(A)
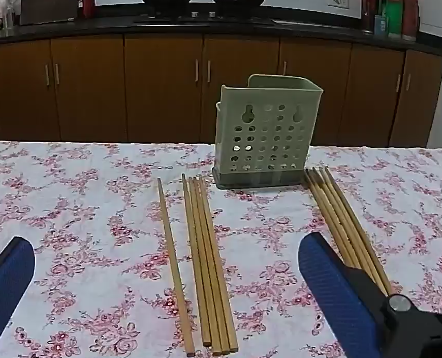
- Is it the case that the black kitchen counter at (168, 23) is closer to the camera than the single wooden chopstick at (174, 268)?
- no
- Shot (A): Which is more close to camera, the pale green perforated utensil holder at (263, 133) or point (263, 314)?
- point (263, 314)
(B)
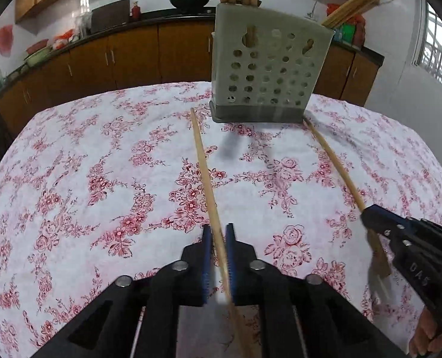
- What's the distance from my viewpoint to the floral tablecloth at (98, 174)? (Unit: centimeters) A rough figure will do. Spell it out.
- fifteen centimetres
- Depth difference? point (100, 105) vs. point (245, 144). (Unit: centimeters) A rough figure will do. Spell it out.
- five centimetres
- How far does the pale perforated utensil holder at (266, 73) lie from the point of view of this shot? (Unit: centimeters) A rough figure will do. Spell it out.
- seventeen centimetres
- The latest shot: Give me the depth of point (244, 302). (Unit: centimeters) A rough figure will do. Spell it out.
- seven centimetres
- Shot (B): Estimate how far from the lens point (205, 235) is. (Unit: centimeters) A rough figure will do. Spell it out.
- eleven centimetres
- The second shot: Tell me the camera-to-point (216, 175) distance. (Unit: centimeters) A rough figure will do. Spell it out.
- sixteen centimetres
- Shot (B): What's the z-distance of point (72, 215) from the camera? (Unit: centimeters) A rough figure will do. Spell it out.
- twelve centimetres
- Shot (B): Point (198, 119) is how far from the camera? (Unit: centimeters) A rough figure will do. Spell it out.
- twenty-two centimetres
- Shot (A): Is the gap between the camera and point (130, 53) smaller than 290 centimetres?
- yes
